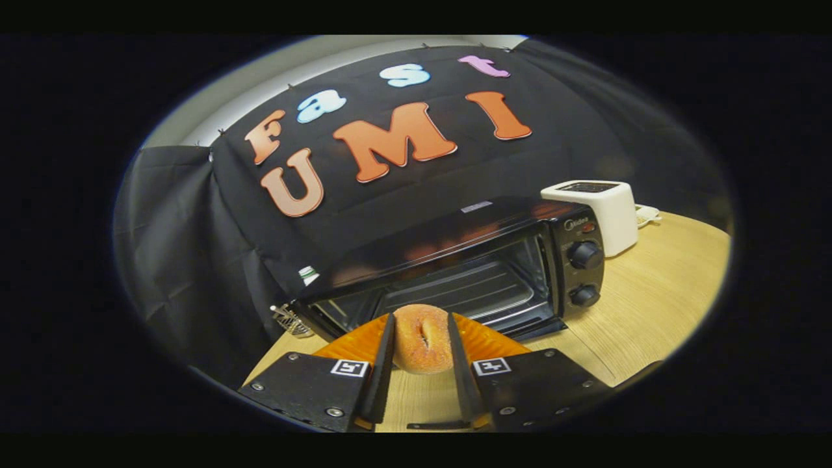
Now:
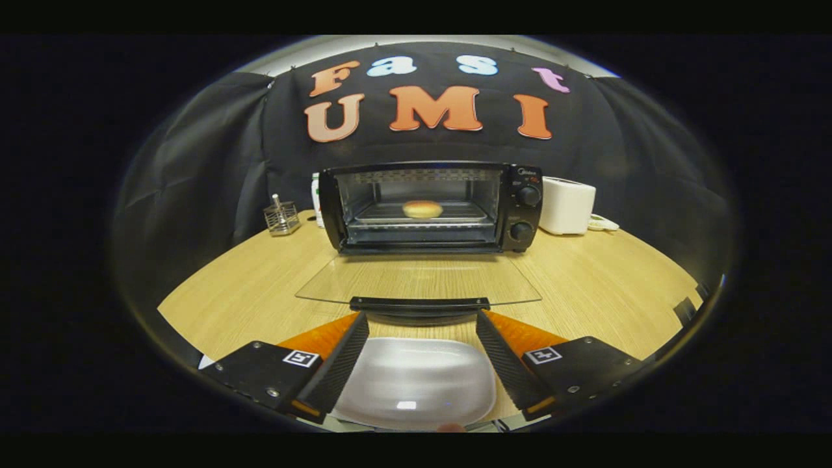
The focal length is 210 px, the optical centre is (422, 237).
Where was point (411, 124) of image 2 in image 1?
[379, 169]
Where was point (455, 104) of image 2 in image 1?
[412, 128]
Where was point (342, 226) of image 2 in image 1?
hidden
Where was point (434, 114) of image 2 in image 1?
[396, 148]
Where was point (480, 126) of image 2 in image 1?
[453, 146]
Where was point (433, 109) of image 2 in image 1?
[392, 142]
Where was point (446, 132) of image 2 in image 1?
[422, 166]
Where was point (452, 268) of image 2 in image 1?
hidden
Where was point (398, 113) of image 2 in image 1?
[358, 160]
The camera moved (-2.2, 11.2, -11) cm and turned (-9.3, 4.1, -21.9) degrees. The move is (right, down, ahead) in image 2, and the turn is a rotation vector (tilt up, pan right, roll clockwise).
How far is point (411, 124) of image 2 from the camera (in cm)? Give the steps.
In image 1: (379, 169)
Lens distortion: too large to triangulate
Depth ≈ 77.8 cm
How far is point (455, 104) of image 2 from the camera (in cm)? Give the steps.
In image 1: (412, 128)
Lens distortion: too large to triangulate
Depth ≈ 72.6 cm
